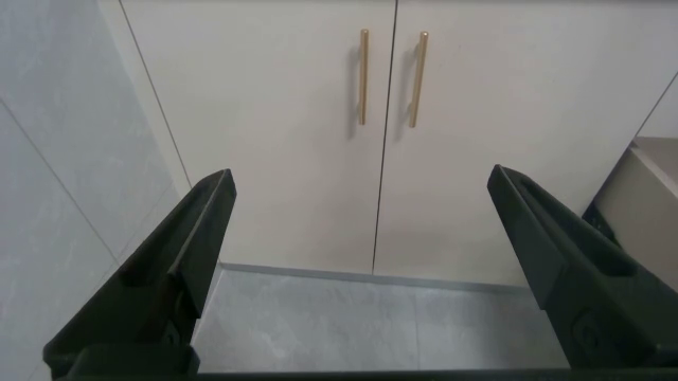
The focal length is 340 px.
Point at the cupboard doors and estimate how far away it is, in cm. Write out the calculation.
Position in the image: (392, 148)
Endpoints: (387, 126), (625, 147)
Size in pixels = √((625 − 387)² + (147 − 126)²) = 239 px
True size ≈ 39.3 cm
Depth = focal length × true size / size in pixels = 340 × 39.3 / 239 = 55.9 cm
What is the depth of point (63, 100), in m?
0.458
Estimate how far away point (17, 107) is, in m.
0.407
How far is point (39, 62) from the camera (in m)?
0.426
